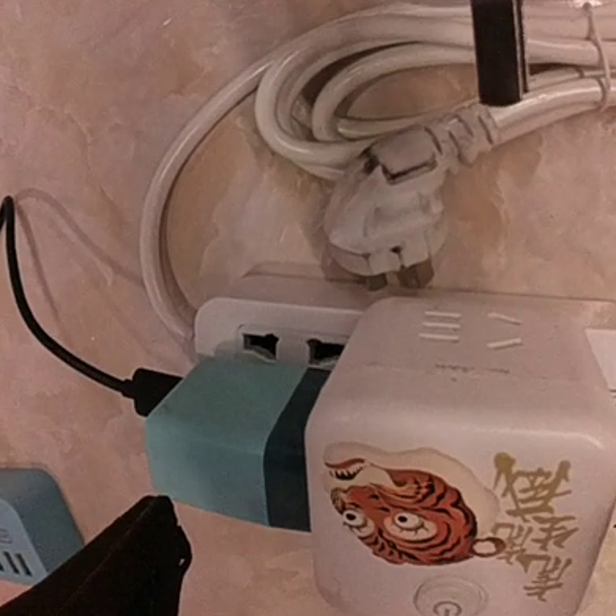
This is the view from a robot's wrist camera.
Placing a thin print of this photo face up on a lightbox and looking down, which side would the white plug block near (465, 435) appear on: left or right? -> right
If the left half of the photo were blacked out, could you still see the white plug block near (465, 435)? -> yes
